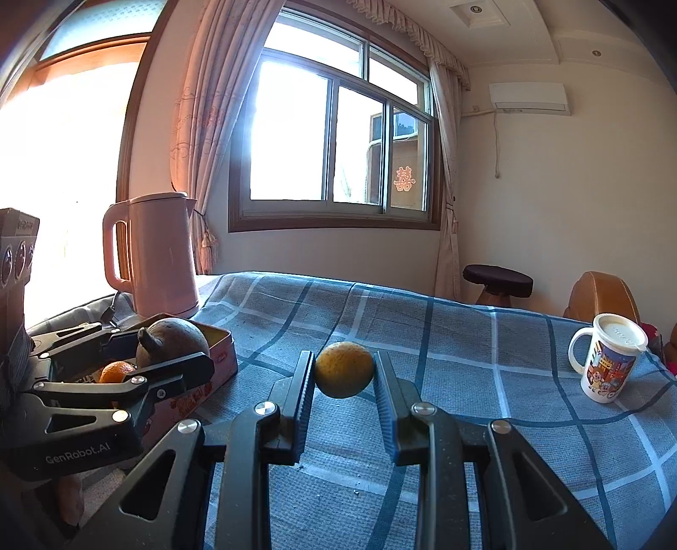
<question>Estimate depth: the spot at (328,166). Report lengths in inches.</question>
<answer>It's roughly 56.9 in from the lens.</answer>
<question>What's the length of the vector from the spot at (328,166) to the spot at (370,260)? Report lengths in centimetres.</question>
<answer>That's roughly 69.8 cm.</answer>
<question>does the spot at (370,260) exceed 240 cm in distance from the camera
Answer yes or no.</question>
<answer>no</answer>
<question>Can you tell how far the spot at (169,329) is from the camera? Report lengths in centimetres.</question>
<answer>About 12.7 cm from the camera.</answer>
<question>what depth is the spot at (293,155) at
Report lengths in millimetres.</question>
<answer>The spot at (293,155) sits about 1320 mm away.</answer>
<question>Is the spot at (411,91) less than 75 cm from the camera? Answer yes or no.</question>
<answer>no</answer>
